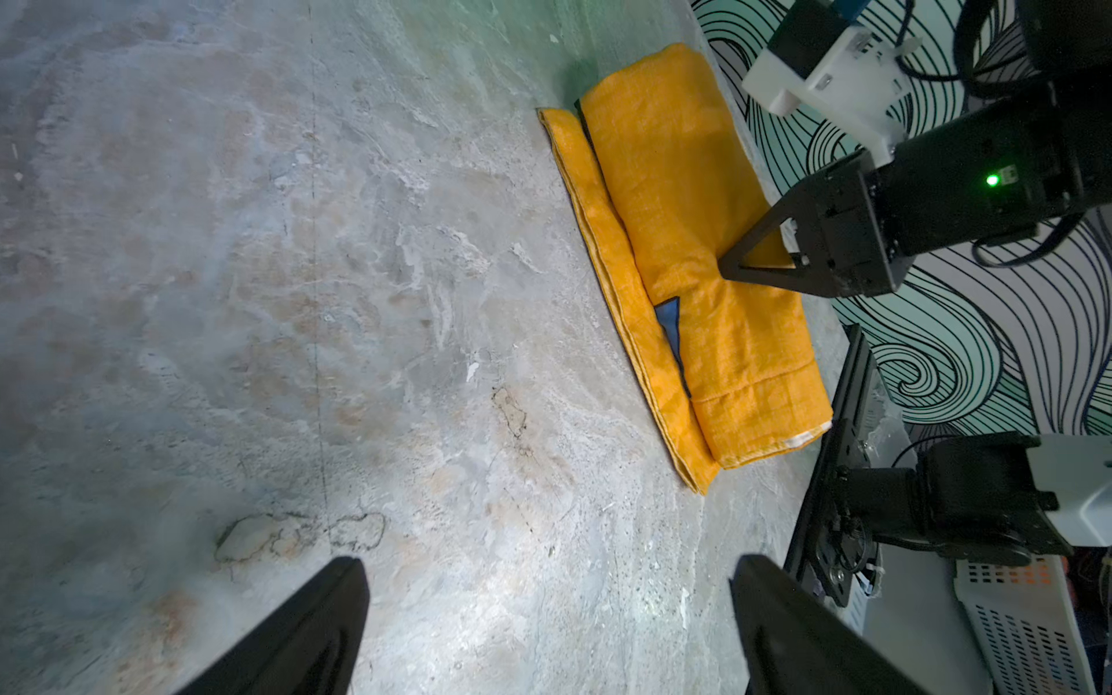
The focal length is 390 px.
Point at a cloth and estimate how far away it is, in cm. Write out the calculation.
Location: (666, 189)
Edge pixels: (613, 74), (770, 455)
Size in the image = √((770 - 613)² + (455 - 74)²) = 412 px
True size ≈ 28.9 cm
Distance from the camera = focal length · true size / size in the image = 390 · 28.9 / 412 = 27.4 cm
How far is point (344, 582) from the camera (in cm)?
8.6
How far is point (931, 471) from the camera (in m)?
0.350
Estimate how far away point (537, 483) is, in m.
0.211
